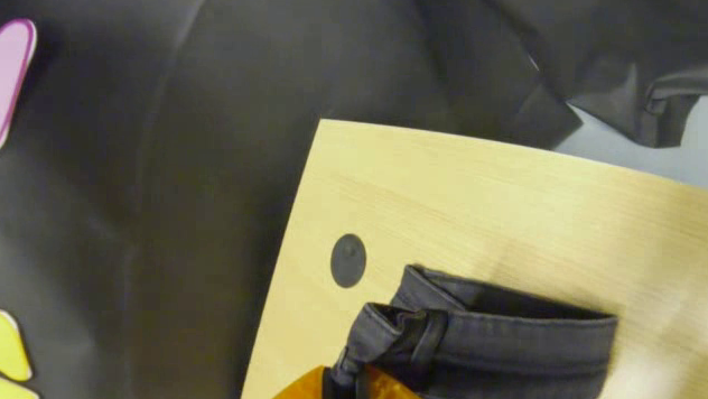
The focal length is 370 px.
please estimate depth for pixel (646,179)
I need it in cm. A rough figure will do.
14 centimetres
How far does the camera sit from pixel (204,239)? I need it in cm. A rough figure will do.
43 centimetres
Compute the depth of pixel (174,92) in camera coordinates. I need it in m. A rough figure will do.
0.36 metres
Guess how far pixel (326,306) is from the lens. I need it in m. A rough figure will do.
0.36 metres
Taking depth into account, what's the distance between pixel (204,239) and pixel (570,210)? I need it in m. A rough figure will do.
0.40 metres
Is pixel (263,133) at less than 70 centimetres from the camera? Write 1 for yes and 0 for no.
1
